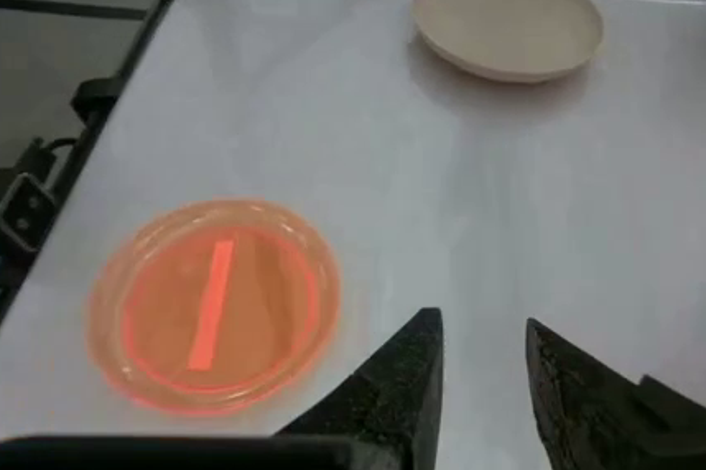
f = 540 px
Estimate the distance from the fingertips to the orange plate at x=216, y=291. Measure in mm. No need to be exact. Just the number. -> 292
